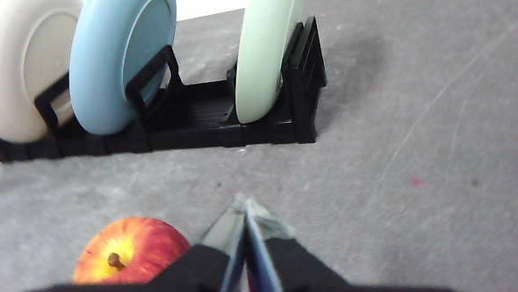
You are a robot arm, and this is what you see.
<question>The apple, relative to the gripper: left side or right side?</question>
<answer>left</answer>
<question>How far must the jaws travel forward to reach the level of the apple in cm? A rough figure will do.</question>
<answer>7 centimeters</answer>
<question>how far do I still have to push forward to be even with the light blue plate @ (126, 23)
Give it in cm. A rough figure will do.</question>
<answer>25 centimeters</answer>
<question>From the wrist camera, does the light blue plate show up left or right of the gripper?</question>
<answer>left</answer>
